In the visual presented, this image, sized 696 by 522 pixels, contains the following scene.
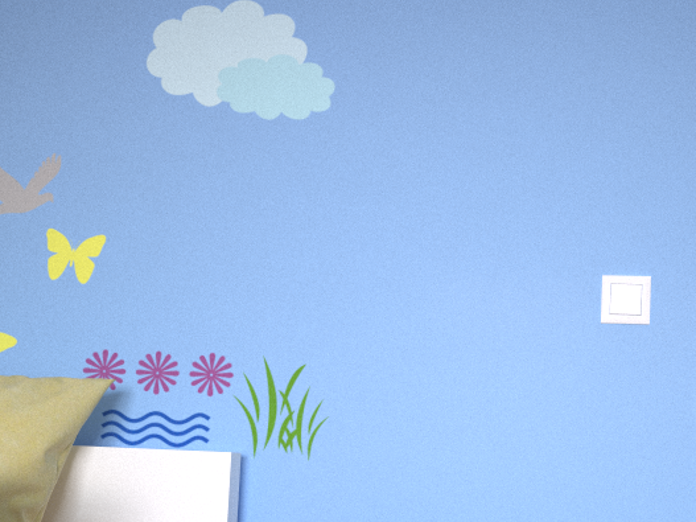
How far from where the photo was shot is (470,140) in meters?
2.01

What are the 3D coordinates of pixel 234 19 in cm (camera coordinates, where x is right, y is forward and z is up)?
(-20, 214, 42)

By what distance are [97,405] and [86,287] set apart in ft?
0.68

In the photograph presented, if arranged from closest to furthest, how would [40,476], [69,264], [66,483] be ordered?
[40,476] → [66,483] → [69,264]

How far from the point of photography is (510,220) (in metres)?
1.97

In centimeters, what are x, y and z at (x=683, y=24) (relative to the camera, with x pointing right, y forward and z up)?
(56, 197, 40)

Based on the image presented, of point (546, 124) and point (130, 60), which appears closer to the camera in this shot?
point (546, 124)

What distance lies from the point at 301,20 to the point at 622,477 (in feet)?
3.17

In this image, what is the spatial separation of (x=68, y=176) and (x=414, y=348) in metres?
0.70

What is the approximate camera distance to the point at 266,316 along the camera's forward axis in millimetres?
2032

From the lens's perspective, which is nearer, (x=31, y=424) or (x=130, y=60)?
(x=31, y=424)

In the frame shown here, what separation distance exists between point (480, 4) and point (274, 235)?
531 millimetres

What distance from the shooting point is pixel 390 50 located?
6.79 ft

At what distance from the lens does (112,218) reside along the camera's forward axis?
213 cm

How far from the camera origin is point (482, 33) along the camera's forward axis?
2.04m

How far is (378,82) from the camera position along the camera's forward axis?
206cm

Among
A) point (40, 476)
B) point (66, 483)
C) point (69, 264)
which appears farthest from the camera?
point (69, 264)

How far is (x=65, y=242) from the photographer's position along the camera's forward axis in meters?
2.14

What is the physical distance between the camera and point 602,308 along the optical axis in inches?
74.9

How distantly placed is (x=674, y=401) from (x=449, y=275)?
1.40 feet

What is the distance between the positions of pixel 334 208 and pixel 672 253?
58 centimetres

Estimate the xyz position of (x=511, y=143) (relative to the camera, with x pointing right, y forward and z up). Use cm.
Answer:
(28, 199, 20)

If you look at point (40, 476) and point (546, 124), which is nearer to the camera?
point (40, 476)
